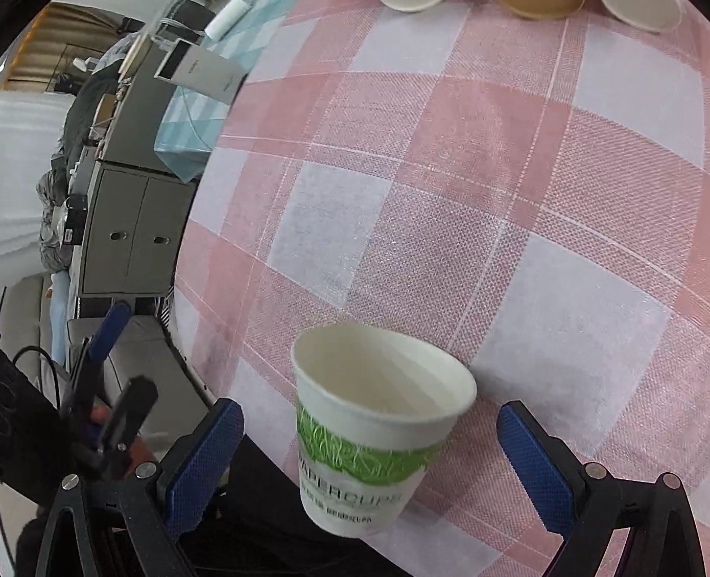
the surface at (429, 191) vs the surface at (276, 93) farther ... The surface at (276, 93).
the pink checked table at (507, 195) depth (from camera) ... 127 mm.
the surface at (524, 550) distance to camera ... 103 mm.
